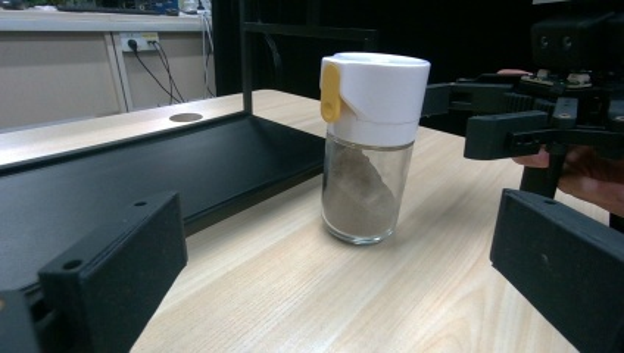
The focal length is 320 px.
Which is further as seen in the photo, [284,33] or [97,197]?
[284,33]

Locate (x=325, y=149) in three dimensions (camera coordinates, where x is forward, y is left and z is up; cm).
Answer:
(21.4, -1.1, 1.8)

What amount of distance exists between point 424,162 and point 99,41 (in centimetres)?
136.9

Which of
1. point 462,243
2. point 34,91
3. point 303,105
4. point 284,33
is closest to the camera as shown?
point 462,243

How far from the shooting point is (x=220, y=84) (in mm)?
1302

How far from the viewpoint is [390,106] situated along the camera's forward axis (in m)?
0.173

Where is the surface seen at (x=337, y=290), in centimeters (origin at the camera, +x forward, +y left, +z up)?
(19.2, -1.7, -6.9)

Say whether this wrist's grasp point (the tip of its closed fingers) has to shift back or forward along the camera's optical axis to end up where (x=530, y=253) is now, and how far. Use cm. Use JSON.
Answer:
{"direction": "back", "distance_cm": 3.2}

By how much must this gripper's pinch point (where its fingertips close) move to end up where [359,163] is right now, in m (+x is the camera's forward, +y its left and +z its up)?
(0.087, -0.020, 0.014)

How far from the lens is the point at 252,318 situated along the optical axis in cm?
17.1

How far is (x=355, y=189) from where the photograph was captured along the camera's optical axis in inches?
8.25

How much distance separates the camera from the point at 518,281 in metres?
0.084

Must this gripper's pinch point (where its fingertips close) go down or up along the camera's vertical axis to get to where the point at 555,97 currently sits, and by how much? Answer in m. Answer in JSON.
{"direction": "up", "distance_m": 0.061}

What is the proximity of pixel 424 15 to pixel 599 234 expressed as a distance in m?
1.022

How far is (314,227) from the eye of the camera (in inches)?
9.84

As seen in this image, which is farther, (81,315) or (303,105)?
(303,105)

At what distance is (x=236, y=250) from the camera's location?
22.0 centimetres

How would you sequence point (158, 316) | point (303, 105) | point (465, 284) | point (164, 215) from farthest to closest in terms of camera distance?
point (303, 105) → point (465, 284) → point (158, 316) → point (164, 215)

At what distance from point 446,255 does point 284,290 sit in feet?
0.396

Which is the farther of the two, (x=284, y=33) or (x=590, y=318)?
(x=284, y=33)

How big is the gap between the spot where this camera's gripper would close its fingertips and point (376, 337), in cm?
9.7

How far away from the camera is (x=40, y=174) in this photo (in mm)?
290

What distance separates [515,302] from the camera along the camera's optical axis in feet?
0.630

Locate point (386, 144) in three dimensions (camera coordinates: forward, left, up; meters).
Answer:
(0.189, -0.045, 0.018)

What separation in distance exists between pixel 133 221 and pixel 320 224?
19.0 centimetres

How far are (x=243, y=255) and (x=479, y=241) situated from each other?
178 millimetres

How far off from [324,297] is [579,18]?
0.803 feet
